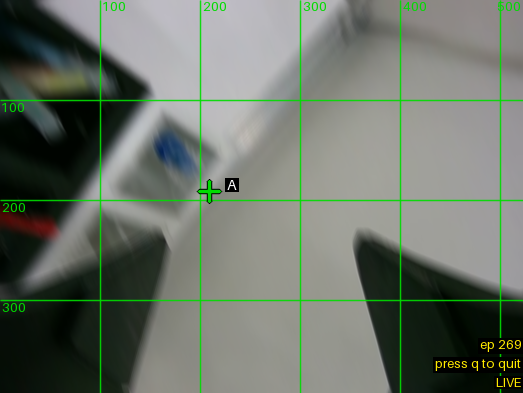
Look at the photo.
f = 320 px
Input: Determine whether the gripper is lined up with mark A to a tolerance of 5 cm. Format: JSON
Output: {"result": false}
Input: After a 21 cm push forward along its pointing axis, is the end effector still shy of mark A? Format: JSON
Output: {"result": false}
